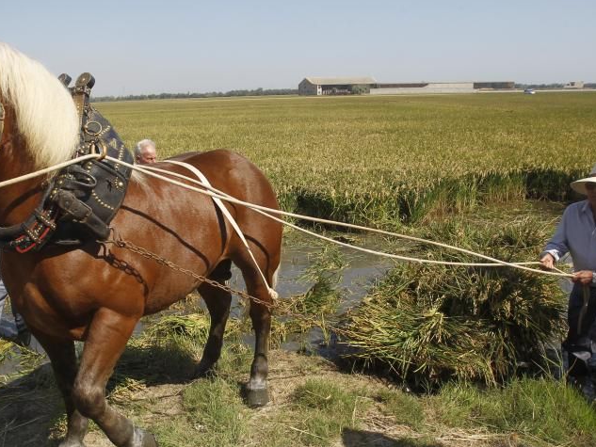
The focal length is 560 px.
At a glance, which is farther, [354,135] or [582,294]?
[354,135]

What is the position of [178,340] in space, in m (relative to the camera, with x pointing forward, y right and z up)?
(5.44, -1.19, -1.17)

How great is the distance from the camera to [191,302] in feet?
22.3

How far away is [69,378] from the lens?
3.36 m

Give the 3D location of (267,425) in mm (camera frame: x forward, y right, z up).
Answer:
(3891, -215, -1440)

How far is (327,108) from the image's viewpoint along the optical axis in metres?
60.7

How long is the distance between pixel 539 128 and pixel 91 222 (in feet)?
95.5

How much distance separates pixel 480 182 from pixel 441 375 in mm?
8775

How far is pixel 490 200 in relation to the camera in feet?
41.2

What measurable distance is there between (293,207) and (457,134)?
17084 millimetres

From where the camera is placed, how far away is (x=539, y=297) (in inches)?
188

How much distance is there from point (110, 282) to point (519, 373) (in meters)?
3.67

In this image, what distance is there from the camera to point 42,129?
2593 millimetres

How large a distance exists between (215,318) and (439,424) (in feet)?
6.45

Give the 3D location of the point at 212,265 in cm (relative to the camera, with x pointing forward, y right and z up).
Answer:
(390, -61, -30)

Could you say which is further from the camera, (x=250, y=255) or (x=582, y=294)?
(x=582, y=294)

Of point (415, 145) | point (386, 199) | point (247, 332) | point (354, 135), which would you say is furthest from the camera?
point (354, 135)

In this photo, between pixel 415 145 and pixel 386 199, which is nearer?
pixel 386 199

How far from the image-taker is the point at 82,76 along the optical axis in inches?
121

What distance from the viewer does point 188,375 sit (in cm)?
477

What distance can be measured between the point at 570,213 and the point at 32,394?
472cm

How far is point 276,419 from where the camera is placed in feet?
13.1

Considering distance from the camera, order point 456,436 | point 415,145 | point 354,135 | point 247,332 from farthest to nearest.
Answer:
point 354,135, point 415,145, point 247,332, point 456,436
